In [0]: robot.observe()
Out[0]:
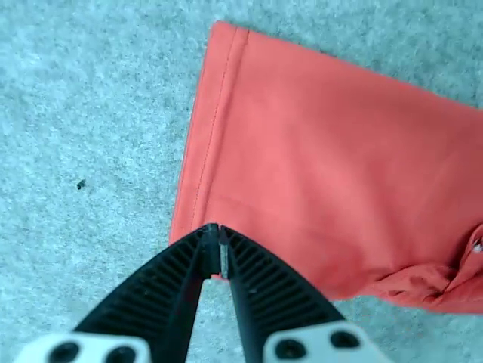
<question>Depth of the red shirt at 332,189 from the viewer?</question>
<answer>21.3 cm</answer>
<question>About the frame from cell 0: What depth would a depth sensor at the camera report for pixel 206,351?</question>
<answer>26.3 cm</answer>
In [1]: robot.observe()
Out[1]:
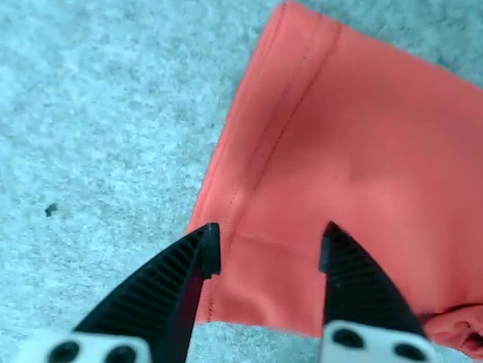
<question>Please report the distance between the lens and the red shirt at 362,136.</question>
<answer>12.8 cm</answer>
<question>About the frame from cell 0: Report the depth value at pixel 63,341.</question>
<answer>7.4 cm</answer>
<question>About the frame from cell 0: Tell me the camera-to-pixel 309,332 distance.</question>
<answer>7.7 cm</answer>
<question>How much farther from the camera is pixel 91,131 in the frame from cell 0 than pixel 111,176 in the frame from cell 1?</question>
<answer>6.4 cm</answer>
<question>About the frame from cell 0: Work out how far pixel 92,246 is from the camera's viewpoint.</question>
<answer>23.5 cm</answer>
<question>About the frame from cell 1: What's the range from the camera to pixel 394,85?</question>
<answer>11.6 cm</answer>
